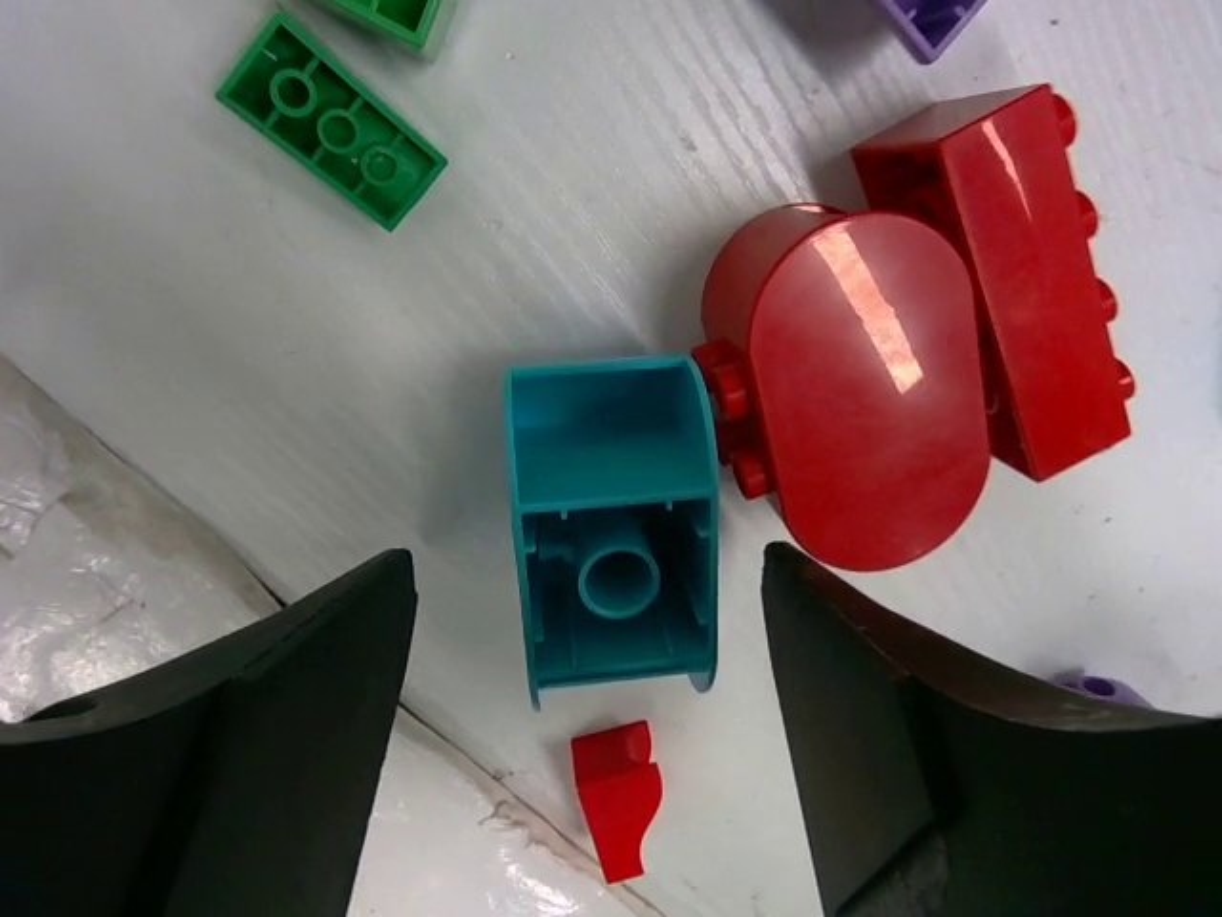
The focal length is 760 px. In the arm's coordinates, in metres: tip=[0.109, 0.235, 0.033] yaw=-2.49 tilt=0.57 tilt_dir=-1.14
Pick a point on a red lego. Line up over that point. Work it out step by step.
Red lego: at (617, 778)
Spot straight below the gripper: (588, 561)
Offset right in the picture ≈ 0.005 m
Offset up in the picture ≈ -0.055 m
Picture right, in the arm's axes = (cos(yaw), sin(yaw)) = (cos(-2.49), sin(-2.49)) = (-0.795, -0.606)
Picture up, in the arm's axes = (-sin(yaw), cos(yaw)) = (0.606, -0.795)
Move = offset right × picture right + offset up × picture up = 0.005 × (-0.795, -0.606) + (-0.055) × (0.606, -0.795) = (-0.037, 0.041) m
Target = tip + move = (0.109, 0.235) + (-0.037, 0.041) = (0.072, 0.276) m
Distance to move = √((-0.037)² + 0.041²) = 0.055 m
Lined up before the move (within 0.02 m)? 0.055 ≥ 0.02, so no
